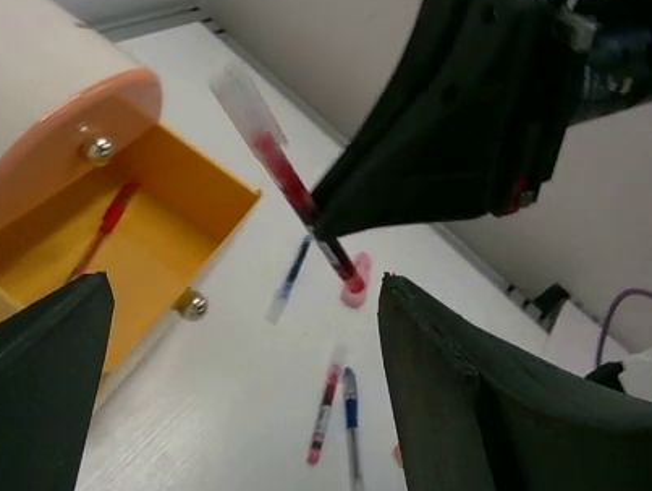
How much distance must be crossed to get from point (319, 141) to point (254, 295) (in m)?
0.323

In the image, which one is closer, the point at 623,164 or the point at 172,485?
the point at 172,485

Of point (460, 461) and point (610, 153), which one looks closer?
point (460, 461)

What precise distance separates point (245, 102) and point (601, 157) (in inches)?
29.80

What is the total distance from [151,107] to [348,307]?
35.9 cm

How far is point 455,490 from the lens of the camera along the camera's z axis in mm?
96

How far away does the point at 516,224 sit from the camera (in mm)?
977

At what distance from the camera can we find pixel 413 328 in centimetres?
11.8

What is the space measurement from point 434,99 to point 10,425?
20.9 cm

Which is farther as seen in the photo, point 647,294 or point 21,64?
point 647,294

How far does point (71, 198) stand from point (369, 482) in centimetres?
37.7

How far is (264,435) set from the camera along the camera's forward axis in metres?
0.588

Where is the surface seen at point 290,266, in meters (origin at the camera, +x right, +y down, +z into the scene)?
(-0.043, 0.024, 0.739)

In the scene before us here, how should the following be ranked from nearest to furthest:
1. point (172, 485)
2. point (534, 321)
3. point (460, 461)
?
point (460, 461), point (172, 485), point (534, 321)

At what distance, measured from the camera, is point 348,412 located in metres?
0.651

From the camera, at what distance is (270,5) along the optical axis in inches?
39.40

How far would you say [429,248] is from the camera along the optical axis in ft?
2.941

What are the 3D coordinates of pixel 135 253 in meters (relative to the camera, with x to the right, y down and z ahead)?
(-0.158, 0.007, 0.512)

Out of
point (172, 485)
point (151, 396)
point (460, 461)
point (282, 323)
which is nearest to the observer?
point (460, 461)

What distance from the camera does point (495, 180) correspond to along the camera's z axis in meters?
0.281

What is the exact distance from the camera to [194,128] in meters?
0.806

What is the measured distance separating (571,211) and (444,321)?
2.887 ft

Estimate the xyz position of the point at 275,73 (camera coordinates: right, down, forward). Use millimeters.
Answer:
(-86, -291, 1059)
